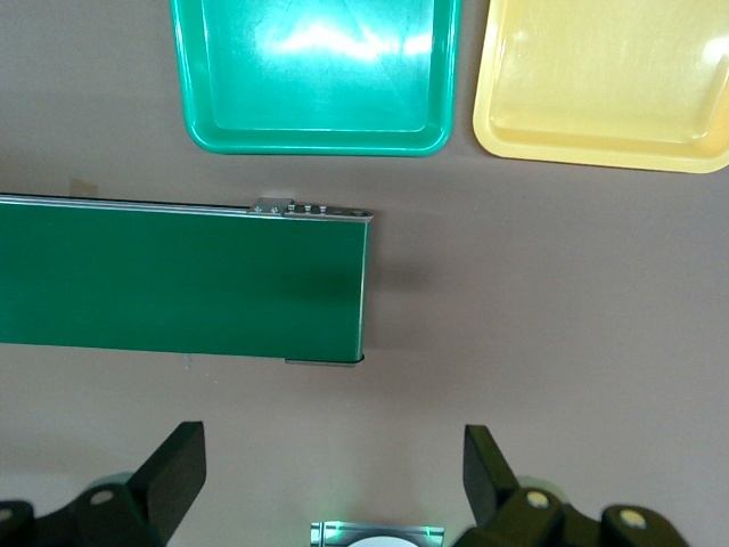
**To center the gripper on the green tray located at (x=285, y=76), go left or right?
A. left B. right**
A.

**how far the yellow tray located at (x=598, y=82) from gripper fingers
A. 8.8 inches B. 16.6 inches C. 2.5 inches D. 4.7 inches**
B.

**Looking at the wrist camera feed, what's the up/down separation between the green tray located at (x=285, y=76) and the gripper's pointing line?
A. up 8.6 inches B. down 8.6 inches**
A.

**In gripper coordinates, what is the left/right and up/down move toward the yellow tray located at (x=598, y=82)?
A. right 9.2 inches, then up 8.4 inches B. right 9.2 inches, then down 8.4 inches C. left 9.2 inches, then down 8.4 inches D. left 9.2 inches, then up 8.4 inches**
A.

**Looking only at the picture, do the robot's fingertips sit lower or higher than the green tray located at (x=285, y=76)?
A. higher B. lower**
B.

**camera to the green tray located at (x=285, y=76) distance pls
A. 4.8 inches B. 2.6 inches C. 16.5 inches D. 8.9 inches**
C.

